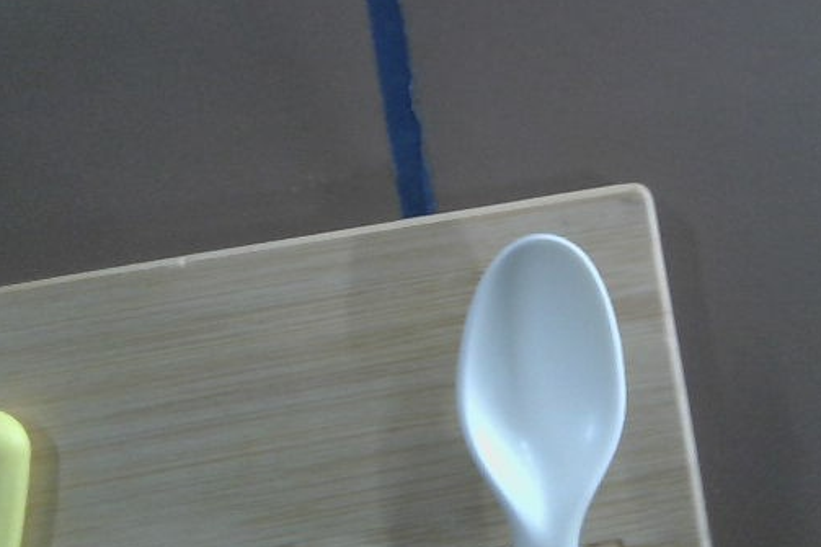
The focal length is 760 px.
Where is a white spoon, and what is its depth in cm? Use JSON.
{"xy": [541, 356], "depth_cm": 16.2}
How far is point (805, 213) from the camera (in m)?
0.217
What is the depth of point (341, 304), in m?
0.197
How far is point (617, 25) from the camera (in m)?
0.220
